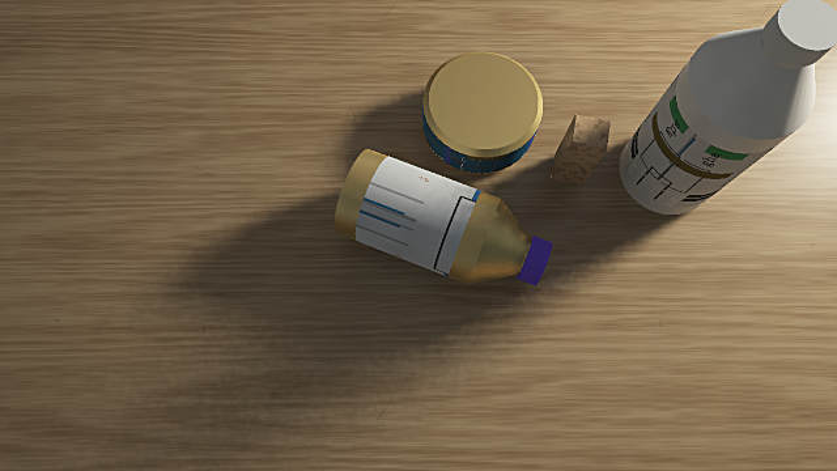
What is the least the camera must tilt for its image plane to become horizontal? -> Around 18 deg.
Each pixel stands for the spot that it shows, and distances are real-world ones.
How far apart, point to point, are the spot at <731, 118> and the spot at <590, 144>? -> Around 8 cm.
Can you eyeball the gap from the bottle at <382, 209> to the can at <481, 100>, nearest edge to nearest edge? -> Around 2 cm.
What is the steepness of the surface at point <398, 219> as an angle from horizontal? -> Around 31 deg.
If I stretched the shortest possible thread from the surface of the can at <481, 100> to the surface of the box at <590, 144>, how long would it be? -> Around 2 cm.
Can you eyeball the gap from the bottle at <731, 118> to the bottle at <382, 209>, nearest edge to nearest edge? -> Around 8 cm.
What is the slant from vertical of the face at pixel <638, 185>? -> Around 0 deg.
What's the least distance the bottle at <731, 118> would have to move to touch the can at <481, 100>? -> Around 7 cm.
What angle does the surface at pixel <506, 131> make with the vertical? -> Around 90 deg.
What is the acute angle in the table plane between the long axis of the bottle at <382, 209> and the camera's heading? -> Around 68 deg.
